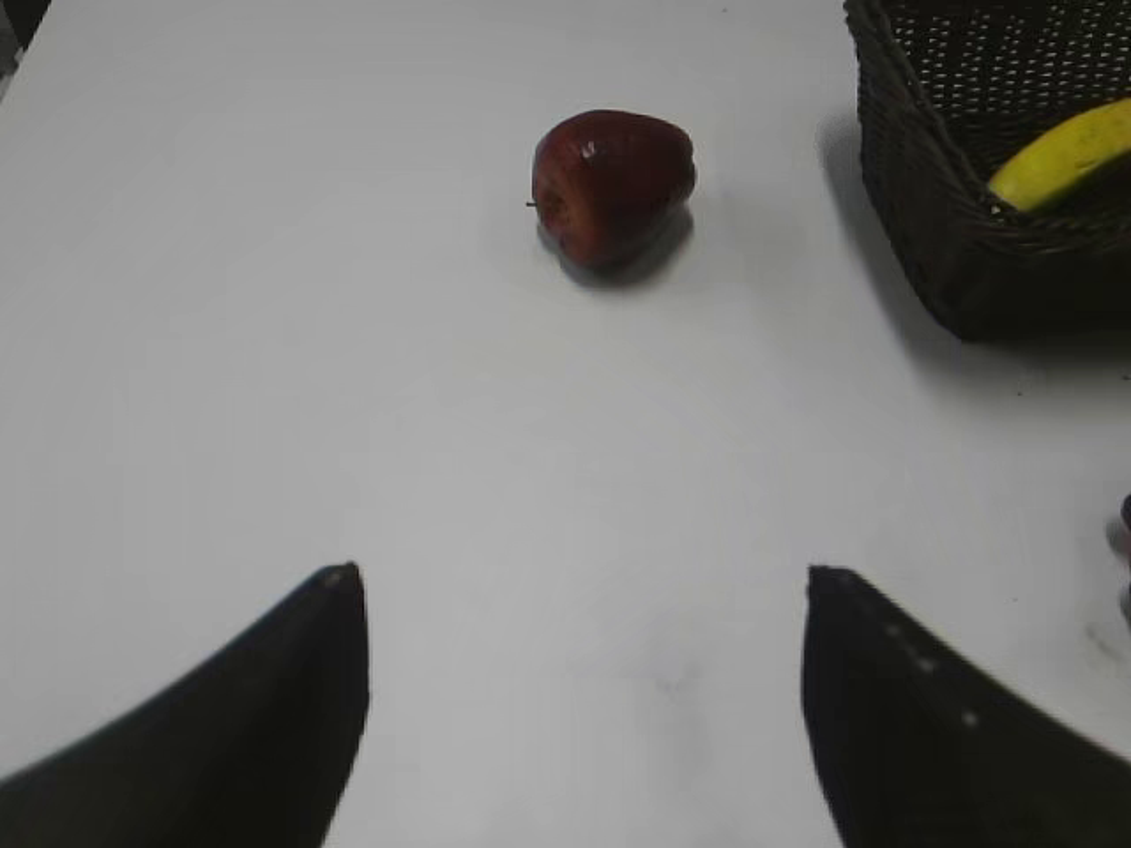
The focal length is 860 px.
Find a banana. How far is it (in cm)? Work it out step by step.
Location: (1064, 158)
Edge pixels: (1050, 129), (1082, 179)
Apparent size = √((1082 − 1050)² + (179 − 129)²) = 59 px
Real size ≈ 3.1 cm
Distance from the camera = focal length × real size ÷ apparent size = 860 × 3.1 ÷ 59 = 45.2 cm
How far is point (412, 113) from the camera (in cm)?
52.6
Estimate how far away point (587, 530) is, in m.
0.374
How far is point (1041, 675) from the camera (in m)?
0.339
